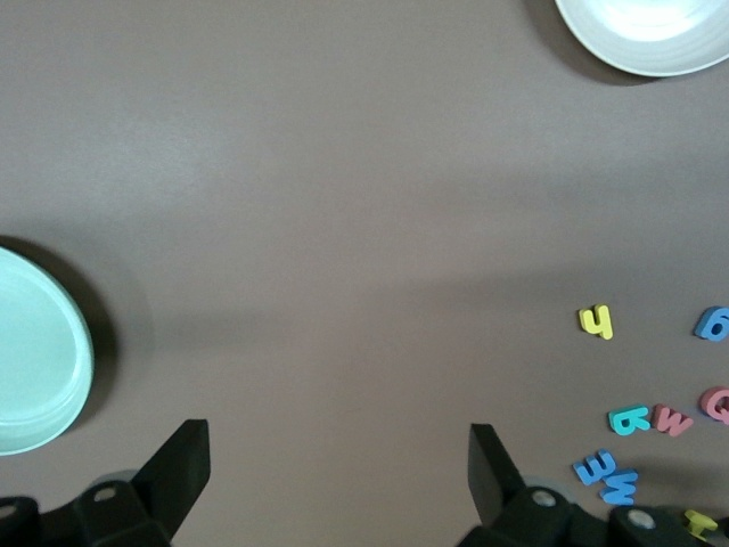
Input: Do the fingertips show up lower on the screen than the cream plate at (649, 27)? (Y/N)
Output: Y.
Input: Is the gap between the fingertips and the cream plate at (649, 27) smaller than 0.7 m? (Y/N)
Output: Y.
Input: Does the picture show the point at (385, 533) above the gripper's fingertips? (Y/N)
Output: N.
